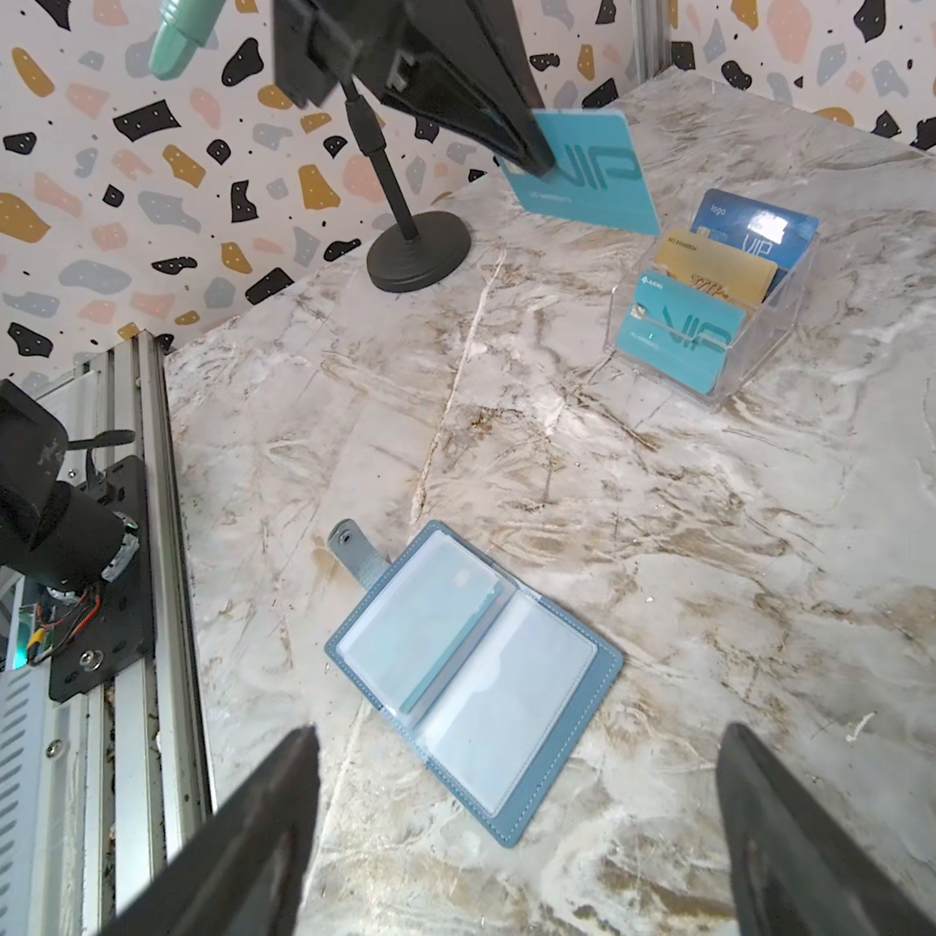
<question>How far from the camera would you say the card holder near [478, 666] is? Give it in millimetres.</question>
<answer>Somewhere near 305 mm.</answer>
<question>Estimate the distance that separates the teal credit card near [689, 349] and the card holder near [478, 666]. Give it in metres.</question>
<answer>Straight line: 0.240 m.</answer>
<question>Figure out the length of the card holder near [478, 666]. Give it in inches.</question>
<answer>It measures roughly 6.1 in.</answer>
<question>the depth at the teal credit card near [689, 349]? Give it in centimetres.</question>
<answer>Looks like 38.2 cm.</answer>
